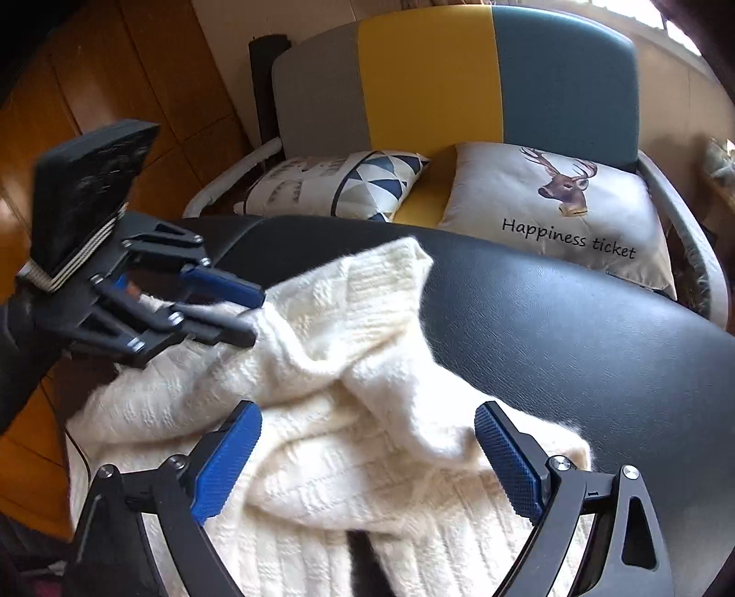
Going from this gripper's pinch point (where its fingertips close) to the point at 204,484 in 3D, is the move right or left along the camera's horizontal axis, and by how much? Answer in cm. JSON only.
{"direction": "left", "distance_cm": 4.8}

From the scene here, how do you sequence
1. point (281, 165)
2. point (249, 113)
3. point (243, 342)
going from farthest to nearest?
1. point (249, 113)
2. point (281, 165)
3. point (243, 342)

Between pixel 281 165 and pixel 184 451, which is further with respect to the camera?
pixel 281 165

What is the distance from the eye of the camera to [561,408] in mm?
153

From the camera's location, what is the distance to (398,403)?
130mm

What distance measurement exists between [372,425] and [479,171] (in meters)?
0.546

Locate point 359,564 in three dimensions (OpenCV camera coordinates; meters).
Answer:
(-0.004, 0.138, 0.117)

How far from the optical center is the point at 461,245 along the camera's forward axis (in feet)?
0.872

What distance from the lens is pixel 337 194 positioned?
586 millimetres

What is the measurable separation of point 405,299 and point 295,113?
3.166ft

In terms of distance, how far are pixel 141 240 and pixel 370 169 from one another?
1.911 feet

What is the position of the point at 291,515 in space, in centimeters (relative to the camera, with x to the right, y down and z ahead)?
(-4.1, 10.6, 12.4)

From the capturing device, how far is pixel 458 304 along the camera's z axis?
8.86 inches

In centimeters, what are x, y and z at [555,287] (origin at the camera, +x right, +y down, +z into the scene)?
(16.9, -3.1, 21.0)

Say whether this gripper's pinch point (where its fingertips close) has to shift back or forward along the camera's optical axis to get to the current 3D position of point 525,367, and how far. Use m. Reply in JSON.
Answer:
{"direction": "forward", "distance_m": 0.050}

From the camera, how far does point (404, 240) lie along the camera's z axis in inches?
6.58

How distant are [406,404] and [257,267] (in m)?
0.268

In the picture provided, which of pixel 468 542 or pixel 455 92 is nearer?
pixel 468 542

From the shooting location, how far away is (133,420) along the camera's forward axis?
5.76 inches

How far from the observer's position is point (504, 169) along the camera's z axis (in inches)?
18.03

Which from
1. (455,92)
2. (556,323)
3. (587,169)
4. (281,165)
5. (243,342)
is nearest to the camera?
(243,342)

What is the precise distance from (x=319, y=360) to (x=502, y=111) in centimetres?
72.1

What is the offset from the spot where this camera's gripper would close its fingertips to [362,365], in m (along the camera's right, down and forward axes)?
(-0.003, -0.013, 0.017)

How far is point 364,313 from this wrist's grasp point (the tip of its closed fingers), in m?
0.048

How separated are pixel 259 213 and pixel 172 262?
2.097 feet

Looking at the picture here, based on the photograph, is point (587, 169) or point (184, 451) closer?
point (184, 451)

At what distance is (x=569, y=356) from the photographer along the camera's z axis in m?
0.172
